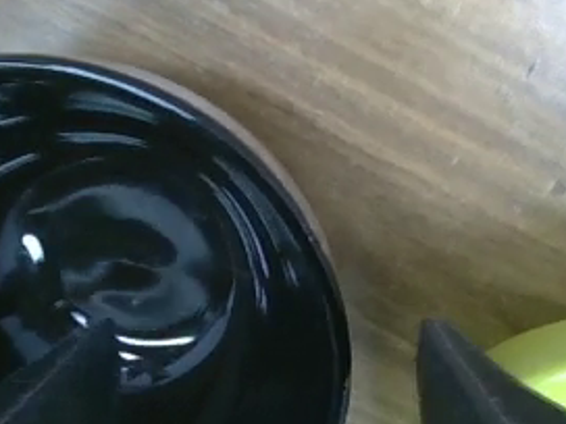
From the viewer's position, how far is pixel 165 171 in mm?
183

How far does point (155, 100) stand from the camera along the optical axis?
13.5 cm

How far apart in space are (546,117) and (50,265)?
0.122 meters

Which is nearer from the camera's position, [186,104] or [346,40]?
[186,104]

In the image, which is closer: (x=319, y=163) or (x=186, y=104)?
(x=186, y=104)

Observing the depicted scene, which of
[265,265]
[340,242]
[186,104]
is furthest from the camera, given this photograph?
[340,242]

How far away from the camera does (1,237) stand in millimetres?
193

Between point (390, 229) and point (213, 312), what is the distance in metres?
0.047

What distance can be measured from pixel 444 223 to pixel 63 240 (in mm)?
91

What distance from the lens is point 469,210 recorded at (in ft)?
0.638

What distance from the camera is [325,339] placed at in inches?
5.86

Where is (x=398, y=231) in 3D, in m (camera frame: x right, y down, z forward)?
(0.028, 0.005, 0.199)

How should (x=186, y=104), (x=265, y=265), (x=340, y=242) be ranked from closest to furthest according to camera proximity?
(x=186, y=104) → (x=265, y=265) → (x=340, y=242)

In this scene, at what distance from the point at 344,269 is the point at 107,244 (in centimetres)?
5.8

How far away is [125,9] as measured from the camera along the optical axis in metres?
0.190

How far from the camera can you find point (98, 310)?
0.663ft

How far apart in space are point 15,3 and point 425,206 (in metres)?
0.108

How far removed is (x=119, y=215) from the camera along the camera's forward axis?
0.192 m

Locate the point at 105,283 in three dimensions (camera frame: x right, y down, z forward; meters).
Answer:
(-0.043, 0.018, 0.200)

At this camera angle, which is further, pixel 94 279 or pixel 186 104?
pixel 94 279

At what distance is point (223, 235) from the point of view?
7.38 inches

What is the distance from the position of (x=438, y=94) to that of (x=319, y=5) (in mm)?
34

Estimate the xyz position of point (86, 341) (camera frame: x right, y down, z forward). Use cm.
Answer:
(-3.2, 2.1, 13.2)
